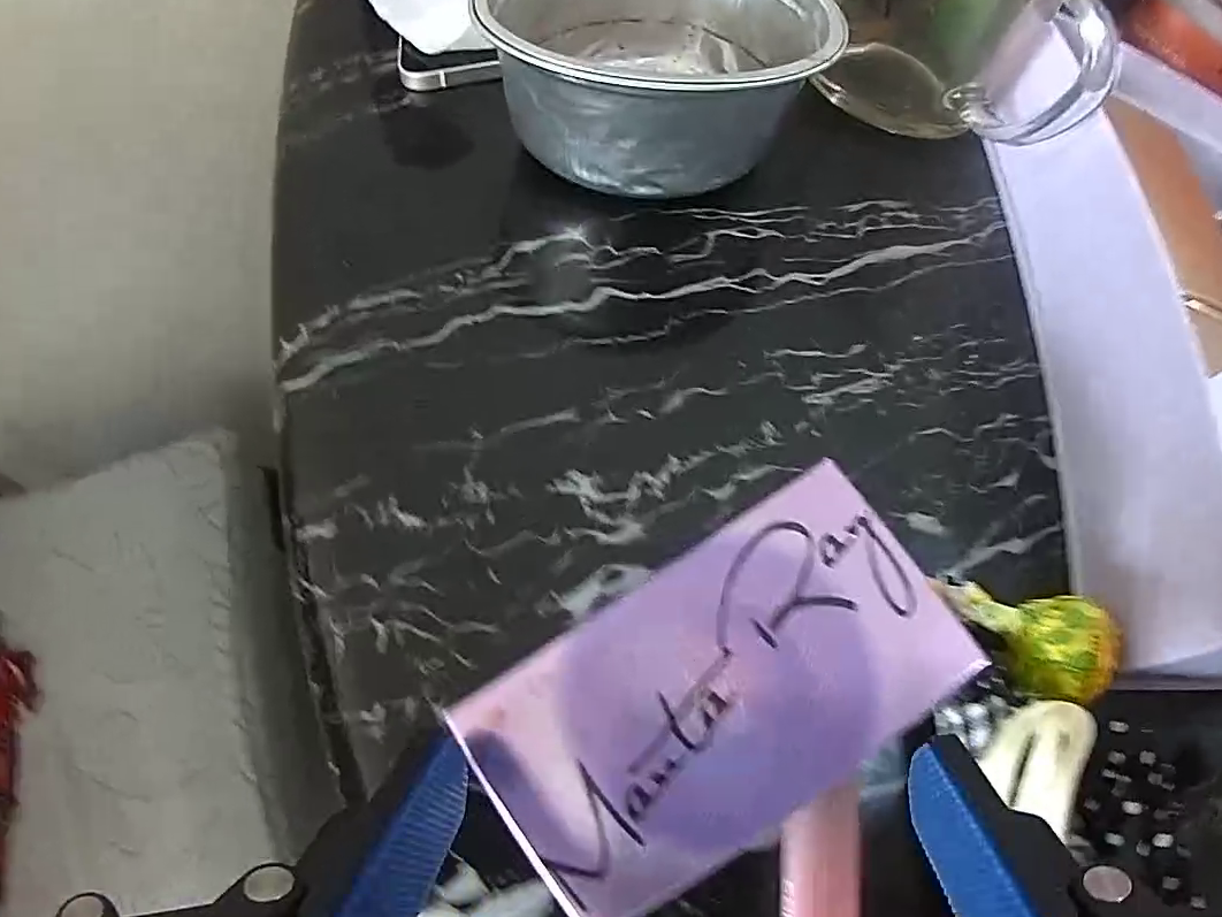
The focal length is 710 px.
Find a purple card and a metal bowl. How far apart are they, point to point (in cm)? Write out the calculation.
Purple card: pixel (655, 744), depth ≈ 11.9 cm
Metal bowl: pixel (655, 59), depth ≈ 19.3 cm
Gap in the image plane ≈ 19.6 cm
Depth gap = 19.3 − 11.9 = 7.4 cm
Total distance = √(gap in the image plane² + depth gap²) = √(19.6² + 7.4²) = 21.0 cm
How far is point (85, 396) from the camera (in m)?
0.42
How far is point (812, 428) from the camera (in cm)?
16.8
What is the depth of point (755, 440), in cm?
16.5
